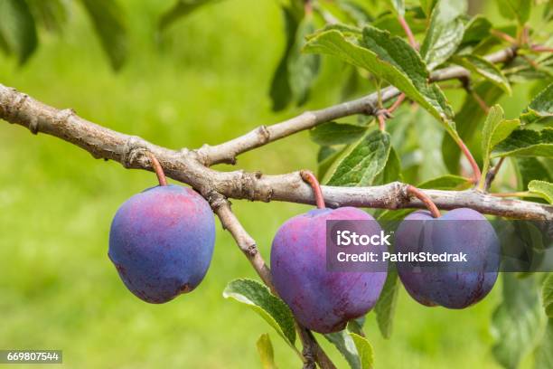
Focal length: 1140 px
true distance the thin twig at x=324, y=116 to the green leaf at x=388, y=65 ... 67mm
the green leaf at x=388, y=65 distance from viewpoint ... 433mm
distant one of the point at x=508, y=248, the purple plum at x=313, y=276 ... The point at x=508, y=248
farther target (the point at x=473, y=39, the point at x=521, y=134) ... The point at x=473, y=39
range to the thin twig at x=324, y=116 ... 494mm
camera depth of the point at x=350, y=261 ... 390mm
